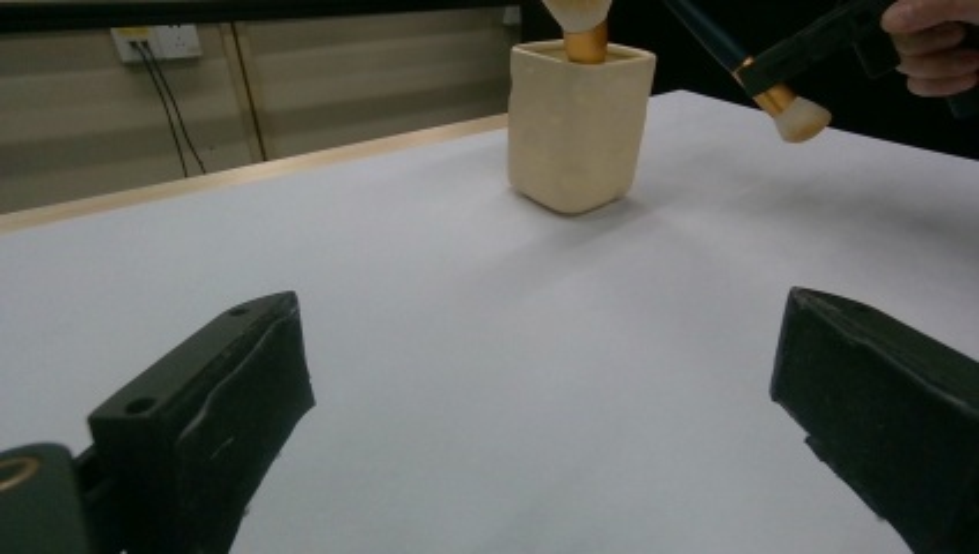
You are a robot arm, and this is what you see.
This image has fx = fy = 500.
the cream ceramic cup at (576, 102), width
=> 97 millimeters.
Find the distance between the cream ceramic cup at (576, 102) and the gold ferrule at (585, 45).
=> 35 millimeters.
